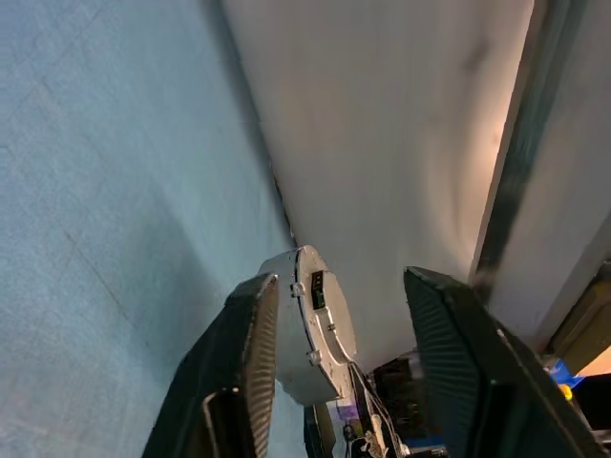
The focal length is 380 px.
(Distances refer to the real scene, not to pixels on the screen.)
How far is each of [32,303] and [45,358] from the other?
2.1cm

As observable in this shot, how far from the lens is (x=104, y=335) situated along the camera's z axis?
173mm

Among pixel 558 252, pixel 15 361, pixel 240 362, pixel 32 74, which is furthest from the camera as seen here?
pixel 558 252

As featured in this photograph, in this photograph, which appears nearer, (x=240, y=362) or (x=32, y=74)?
(x=240, y=362)

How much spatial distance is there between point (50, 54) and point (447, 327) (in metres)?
0.204

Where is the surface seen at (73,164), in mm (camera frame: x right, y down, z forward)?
(-109, -32, 173)

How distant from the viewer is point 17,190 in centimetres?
14.3

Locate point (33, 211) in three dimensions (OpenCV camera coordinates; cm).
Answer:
(-10.9, -0.9, 14.8)

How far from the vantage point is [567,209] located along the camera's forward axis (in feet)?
2.552

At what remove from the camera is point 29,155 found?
0.150 m

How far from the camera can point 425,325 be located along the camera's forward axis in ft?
0.300

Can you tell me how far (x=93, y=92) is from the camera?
19.7 cm

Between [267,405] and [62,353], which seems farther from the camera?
[62,353]

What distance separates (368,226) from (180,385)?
0.757 meters

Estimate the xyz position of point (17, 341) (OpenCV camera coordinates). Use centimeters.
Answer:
(-10.3, 3.9, 13.1)

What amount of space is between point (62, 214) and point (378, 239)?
71.5 centimetres

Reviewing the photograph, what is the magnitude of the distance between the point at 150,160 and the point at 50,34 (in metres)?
0.086

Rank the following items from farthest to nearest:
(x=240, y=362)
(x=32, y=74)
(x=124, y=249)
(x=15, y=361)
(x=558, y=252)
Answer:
(x=558, y=252)
(x=124, y=249)
(x=32, y=74)
(x=15, y=361)
(x=240, y=362)

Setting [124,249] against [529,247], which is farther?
[529,247]

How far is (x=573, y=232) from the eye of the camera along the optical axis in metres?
0.796

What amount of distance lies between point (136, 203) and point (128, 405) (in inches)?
4.30

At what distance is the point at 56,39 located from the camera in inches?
7.00

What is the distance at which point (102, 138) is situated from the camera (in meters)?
0.198
